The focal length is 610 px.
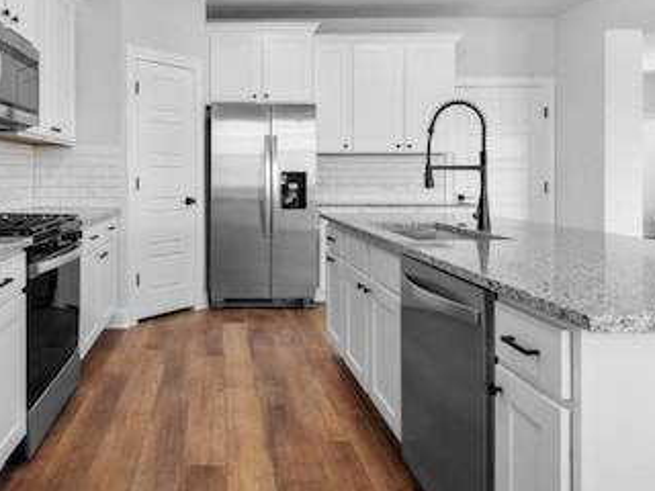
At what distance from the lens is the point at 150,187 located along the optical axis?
4.35 m

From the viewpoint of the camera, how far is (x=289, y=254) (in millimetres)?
5018

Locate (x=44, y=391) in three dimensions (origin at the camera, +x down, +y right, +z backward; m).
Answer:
(0.59, -1.13, -2.33)

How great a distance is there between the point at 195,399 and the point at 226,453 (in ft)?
1.88

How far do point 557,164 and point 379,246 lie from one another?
4.32 metres

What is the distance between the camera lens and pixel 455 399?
1841 millimetres

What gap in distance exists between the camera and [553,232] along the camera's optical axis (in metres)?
2.74

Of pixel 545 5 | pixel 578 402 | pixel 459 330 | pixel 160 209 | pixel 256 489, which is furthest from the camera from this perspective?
pixel 545 5

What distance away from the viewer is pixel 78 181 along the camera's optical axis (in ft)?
13.4

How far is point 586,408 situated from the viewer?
1.30m

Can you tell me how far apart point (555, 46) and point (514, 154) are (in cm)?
112

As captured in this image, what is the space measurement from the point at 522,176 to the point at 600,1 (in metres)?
1.67

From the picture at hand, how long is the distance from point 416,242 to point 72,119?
9.04 feet

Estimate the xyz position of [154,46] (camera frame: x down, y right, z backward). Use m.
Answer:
(-1.50, -1.30, -4.29)

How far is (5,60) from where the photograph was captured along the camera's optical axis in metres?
2.20

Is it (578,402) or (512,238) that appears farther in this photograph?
(512,238)

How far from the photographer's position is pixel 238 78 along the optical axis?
198 inches

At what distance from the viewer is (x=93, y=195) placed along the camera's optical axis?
162 inches

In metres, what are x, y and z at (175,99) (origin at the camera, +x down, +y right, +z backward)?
(-1.13, -1.18, -4.48)

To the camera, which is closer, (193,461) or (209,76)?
(193,461)

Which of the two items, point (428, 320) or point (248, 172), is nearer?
point (428, 320)

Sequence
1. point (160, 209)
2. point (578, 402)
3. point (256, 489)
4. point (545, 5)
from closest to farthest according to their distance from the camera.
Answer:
point (578, 402), point (256, 489), point (160, 209), point (545, 5)

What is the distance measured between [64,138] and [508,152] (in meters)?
4.28
